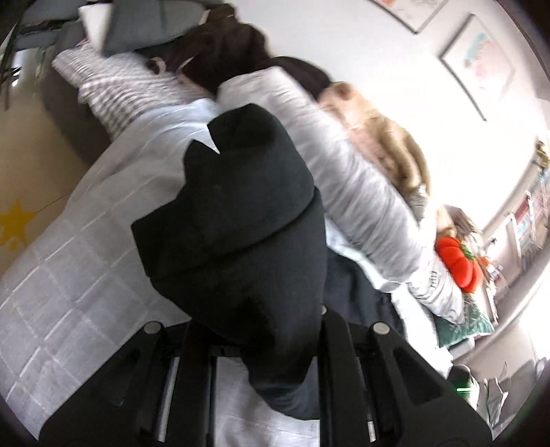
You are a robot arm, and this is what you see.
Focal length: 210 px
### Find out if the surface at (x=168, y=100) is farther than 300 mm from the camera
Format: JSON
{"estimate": true}

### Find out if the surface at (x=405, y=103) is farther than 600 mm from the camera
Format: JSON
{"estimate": true}

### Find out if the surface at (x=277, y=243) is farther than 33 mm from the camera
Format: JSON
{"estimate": true}

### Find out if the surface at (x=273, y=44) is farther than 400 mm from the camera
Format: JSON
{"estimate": true}

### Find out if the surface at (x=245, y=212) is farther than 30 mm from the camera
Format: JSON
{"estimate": true}

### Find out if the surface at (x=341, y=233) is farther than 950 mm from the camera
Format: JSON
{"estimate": false}

